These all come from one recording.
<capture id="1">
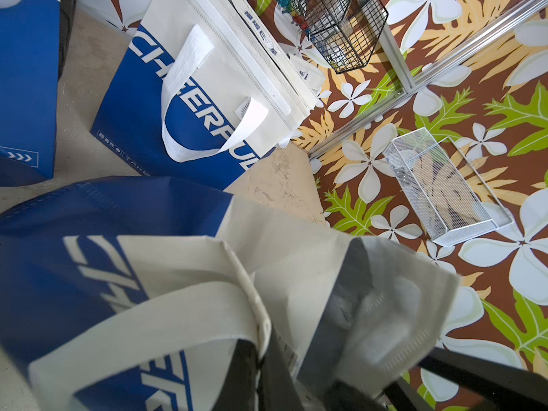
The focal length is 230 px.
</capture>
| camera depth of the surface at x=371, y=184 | 81 centimetres |
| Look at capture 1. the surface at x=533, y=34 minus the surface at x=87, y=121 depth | 28 centimetres |
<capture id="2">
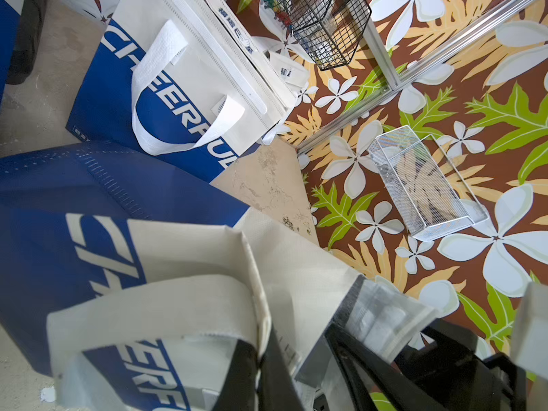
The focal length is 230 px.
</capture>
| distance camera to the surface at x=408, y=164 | 72 centimetres |
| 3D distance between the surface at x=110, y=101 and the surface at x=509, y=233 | 81 centimetres |
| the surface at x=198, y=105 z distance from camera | 28 centimetres |
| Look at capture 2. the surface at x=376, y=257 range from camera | 74 centimetres |
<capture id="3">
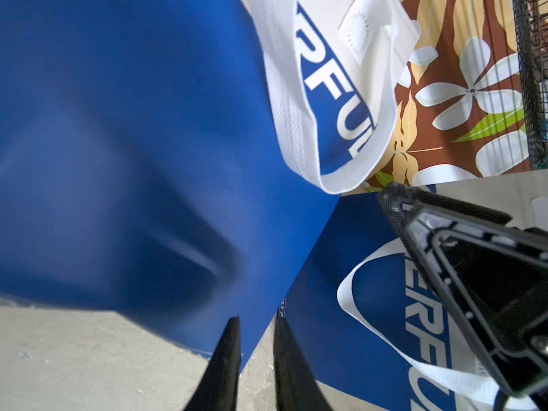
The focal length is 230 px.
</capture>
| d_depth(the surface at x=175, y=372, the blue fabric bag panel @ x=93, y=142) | 14 centimetres |
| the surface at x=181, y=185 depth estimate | 9 centimetres |
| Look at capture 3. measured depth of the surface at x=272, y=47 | 9 centimetres |
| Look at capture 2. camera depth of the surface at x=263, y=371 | 7 centimetres |
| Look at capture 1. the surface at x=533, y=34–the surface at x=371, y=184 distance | 50 centimetres |
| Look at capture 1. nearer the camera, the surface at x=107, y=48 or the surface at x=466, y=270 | the surface at x=107, y=48 |
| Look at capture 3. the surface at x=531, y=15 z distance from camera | 31 centimetres |
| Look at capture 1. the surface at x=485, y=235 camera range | 59 centimetres |
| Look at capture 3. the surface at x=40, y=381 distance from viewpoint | 15 centimetres |
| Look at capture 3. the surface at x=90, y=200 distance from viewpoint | 7 centimetres |
